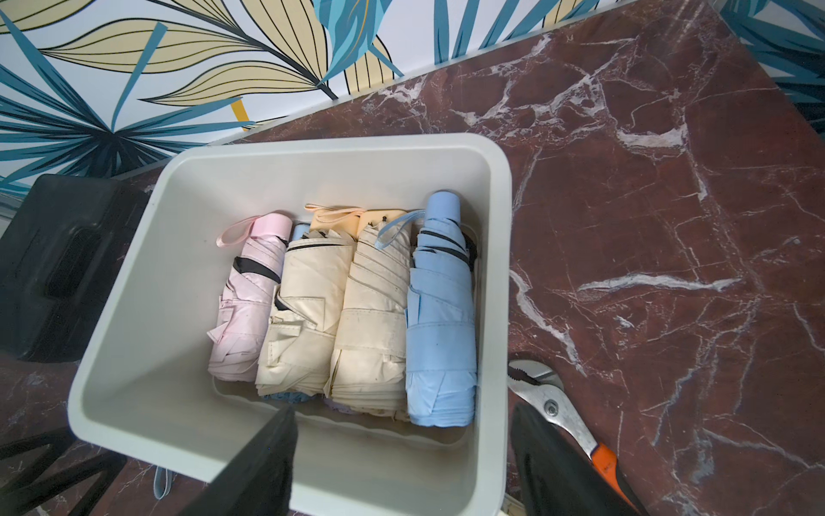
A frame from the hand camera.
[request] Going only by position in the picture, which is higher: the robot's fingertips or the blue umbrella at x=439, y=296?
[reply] the blue umbrella at x=439, y=296
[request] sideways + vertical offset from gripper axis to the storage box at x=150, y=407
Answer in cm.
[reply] left 19.9 cm, down 11.1 cm
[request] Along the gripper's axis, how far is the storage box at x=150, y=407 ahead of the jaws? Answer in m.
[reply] 0.087 m
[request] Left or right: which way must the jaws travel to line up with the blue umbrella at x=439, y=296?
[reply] right
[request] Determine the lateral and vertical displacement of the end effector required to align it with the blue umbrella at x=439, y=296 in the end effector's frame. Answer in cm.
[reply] right 2.2 cm, down 2.5 cm
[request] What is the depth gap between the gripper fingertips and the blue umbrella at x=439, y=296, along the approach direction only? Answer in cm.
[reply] 10.3 cm
